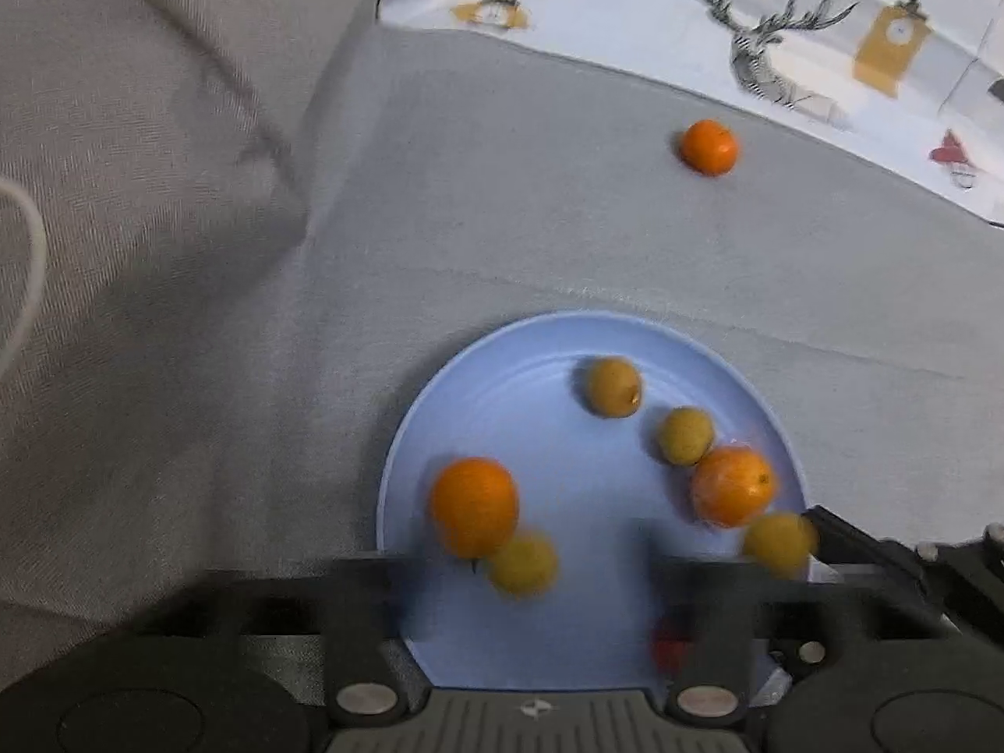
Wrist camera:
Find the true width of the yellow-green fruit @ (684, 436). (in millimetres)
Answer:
24 mm
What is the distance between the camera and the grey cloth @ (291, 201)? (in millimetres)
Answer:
234 mm
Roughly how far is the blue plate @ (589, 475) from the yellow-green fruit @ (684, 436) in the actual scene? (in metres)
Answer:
0.046 m
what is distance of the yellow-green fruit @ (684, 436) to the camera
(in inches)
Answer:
10.0 in
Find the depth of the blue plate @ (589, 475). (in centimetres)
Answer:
25.4 cm
